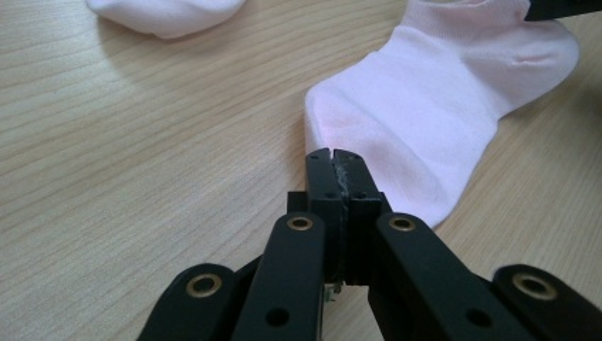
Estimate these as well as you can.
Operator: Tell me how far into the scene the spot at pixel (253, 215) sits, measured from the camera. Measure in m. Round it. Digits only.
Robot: 0.11
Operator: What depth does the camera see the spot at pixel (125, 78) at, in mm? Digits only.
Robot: 128
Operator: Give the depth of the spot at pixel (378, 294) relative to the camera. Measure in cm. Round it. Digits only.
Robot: 7
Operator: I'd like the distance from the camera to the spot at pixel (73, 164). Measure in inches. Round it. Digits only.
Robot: 4
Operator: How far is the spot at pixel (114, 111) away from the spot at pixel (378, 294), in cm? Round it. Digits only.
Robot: 11
